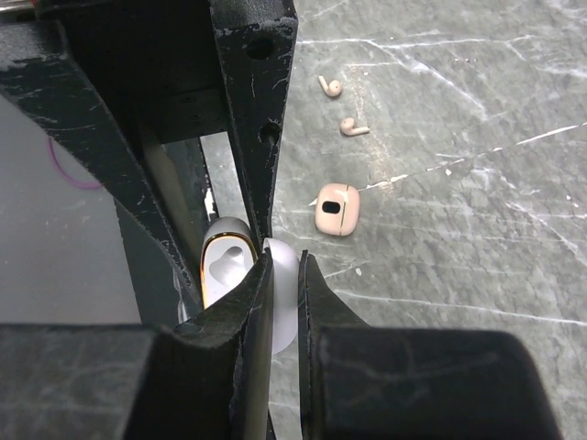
1. Measure the width of the beige case from the image.
4.4 cm.
2. Where along the depth axis is the beige case, counting from the camera?
37.2 cm.
3. How long would a straight line from the beige case at 337,206 to the earbud at 347,126 be?
9.1 cm.
4. What is the depth value of the earbud at 347,126?
39.1 cm.
